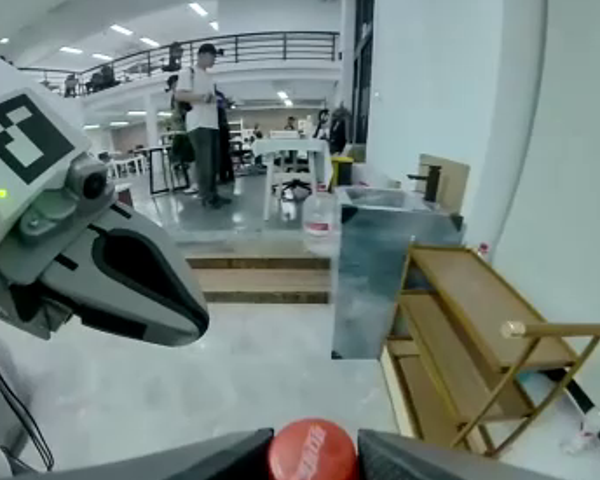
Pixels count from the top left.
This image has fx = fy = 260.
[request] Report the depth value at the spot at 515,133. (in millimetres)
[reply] About 886 millimetres.
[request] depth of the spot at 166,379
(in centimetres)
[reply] 116.8 centimetres, roughly.
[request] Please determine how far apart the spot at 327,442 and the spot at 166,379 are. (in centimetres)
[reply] I'd say 144.8 centimetres.
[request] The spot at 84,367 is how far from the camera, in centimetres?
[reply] 119.9 centimetres or so.
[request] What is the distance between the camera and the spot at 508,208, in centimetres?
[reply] Around 97.7 centimetres.
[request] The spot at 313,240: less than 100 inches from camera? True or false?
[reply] True
